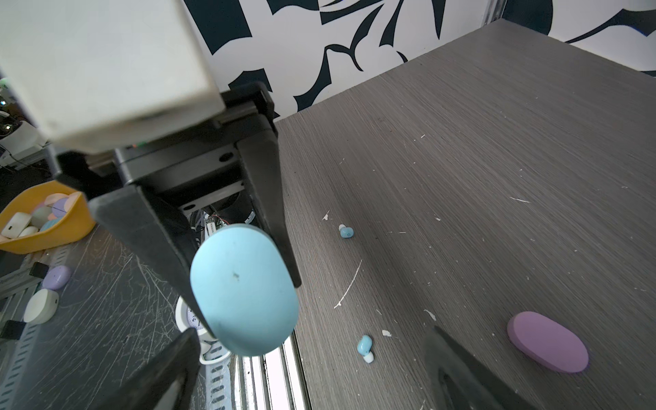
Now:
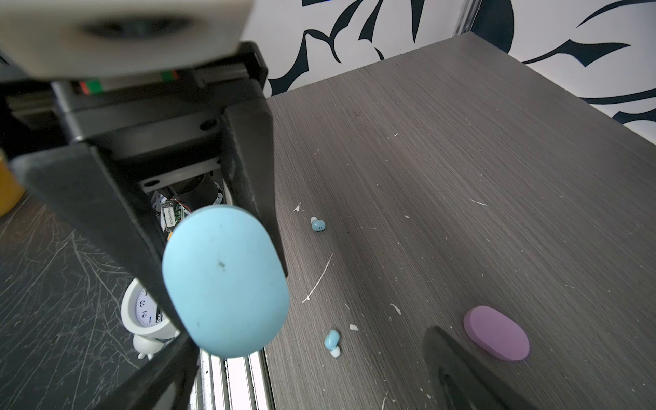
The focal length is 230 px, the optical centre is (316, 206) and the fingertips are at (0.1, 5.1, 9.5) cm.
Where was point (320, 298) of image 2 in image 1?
[352, 304]
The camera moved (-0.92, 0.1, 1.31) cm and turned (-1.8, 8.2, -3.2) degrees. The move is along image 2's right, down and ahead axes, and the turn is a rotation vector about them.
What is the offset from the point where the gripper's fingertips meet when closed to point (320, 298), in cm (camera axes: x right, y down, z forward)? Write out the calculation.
Same point in image 1: (352, 304)
Lens distortion: small
Without the rotation = (352, 304) rotated by (1.8, -8.2, 3.2) degrees = (313, 296)
Parallax in x = 313 - 320 = -7 px, too small to triangulate
Depth by eye: about 31.4 cm
Right of the camera: about 0.6 cm
Down from the camera: about 11.7 cm
Offset = (right, down, depth) - fingertips = (0.6, 11.7, 31.4) - (0.1, 5.1, 9.5) = (0.5, 6.6, 21.9) cm
Would the fingertips close on that exact spot? no
